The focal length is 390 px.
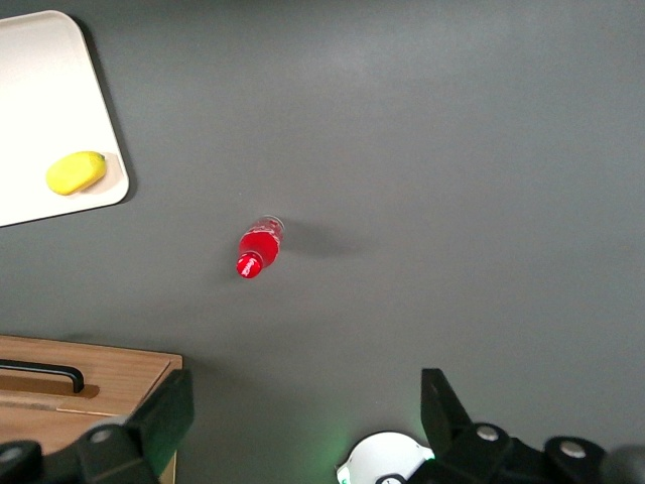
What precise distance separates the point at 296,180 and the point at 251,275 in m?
0.20

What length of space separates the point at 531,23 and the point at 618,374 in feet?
2.06

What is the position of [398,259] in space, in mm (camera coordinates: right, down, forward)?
(116, 28, 632)

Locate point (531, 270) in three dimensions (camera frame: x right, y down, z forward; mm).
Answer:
(344, 47, 649)

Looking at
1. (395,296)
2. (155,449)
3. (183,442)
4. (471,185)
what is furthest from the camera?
(183,442)

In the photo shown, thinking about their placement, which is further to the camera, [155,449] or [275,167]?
[275,167]

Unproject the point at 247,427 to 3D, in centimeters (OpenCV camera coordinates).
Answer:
(-14.3, 33.2, 69.5)

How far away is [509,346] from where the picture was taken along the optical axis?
68.2 centimetres

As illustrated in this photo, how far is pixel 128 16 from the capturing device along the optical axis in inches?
20.71

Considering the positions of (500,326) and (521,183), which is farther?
(500,326)

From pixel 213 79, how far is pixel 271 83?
3.27 inches

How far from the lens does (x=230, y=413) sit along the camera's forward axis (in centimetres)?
68.7

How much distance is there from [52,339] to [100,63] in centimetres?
44.4

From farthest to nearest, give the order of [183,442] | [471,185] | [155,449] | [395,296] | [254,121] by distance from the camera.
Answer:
[183,442] → [395,296] → [471,185] → [254,121] → [155,449]

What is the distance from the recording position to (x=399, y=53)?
55.6 cm

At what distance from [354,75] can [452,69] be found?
14.4 centimetres

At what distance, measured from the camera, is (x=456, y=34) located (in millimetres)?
554

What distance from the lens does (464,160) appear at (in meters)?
0.60

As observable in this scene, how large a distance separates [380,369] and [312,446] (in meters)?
0.20

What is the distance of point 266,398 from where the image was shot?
0.68 metres

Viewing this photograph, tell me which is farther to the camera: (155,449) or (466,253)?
(466,253)

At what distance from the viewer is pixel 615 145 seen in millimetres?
605

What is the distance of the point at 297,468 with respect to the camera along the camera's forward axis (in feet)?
2.37
